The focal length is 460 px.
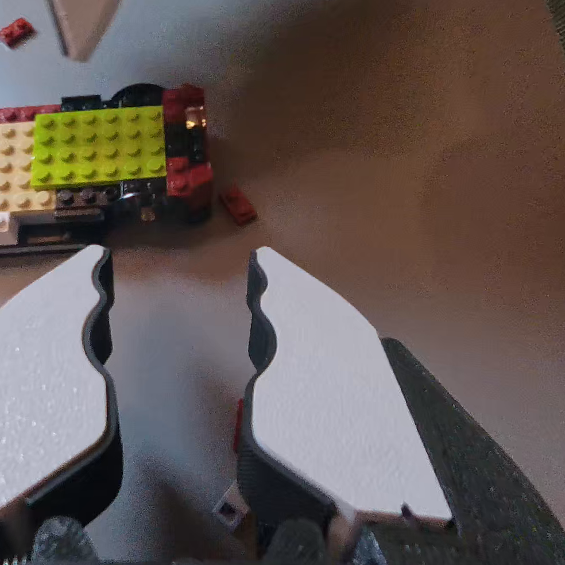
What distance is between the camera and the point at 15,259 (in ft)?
0.520

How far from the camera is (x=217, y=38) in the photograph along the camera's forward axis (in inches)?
8.61

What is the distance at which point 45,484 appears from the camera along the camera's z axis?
5.9 cm

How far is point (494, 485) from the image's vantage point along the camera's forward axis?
7.5 cm

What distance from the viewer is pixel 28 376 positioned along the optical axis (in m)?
0.074

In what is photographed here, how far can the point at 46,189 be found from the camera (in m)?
0.150

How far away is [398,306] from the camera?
0.585 ft

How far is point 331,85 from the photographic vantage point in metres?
0.216

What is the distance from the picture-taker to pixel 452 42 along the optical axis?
0.237 metres
